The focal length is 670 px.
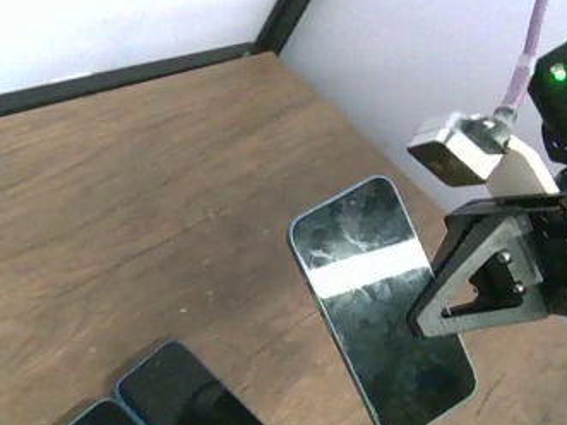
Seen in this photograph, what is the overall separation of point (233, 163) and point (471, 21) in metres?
0.33

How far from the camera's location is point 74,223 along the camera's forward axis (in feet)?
1.69

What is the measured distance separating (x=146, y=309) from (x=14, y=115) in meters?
0.21

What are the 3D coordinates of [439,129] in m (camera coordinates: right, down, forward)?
(0.089, -0.046, 0.402)

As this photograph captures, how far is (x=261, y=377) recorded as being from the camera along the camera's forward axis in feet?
1.63

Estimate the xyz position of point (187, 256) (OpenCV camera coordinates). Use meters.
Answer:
(-0.079, 0.036, 0.549)

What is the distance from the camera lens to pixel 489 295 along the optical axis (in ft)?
1.36

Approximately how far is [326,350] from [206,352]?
112 mm

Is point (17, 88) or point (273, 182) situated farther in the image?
point (273, 182)

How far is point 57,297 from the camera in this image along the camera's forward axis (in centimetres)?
45.7

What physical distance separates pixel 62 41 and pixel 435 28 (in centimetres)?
42.9

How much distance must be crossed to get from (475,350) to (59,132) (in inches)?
17.11

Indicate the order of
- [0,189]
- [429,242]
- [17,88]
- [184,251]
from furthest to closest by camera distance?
[429,242] > [17,88] > [184,251] > [0,189]

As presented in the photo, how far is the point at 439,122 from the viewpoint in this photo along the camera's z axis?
41.1cm

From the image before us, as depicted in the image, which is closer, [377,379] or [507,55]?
[377,379]

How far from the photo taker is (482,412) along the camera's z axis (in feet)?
1.95

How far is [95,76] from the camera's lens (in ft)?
2.25

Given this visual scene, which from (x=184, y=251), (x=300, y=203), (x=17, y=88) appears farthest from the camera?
(x=300, y=203)

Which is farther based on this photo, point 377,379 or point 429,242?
point 429,242

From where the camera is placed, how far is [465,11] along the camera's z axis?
0.80 meters

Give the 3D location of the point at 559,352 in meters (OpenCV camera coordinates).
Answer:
(0.292, 0.149, 0.724)

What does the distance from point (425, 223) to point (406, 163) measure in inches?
5.44

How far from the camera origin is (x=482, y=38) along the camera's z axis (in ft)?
2.61
